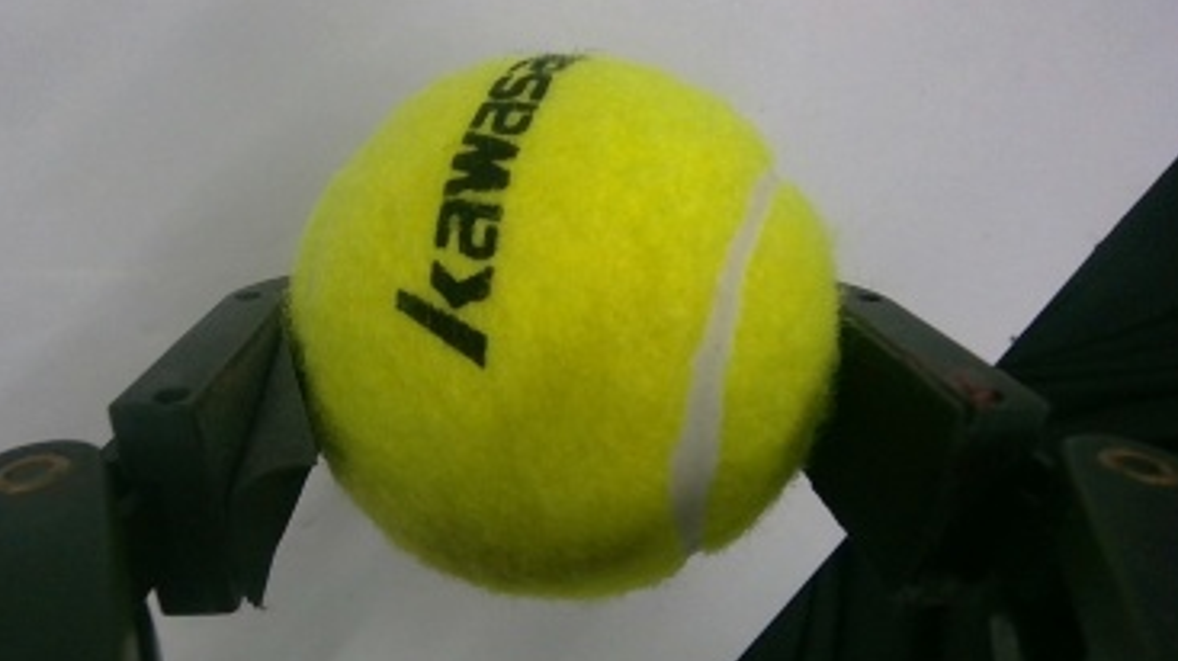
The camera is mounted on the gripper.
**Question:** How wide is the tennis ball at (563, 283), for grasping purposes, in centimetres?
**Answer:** about 6.9 cm

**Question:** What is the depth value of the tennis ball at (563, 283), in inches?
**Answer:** about 2.7 in

